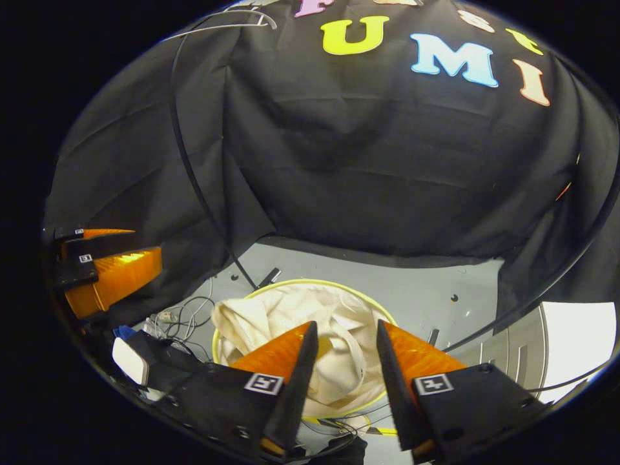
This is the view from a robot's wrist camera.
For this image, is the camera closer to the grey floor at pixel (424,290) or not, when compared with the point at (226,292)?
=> yes
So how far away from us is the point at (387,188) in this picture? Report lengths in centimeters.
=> ~77.3 centimeters
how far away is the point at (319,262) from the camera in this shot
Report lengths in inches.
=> ~42.1 inches
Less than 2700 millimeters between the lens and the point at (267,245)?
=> yes
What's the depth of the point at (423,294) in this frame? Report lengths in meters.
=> ~0.828 meters
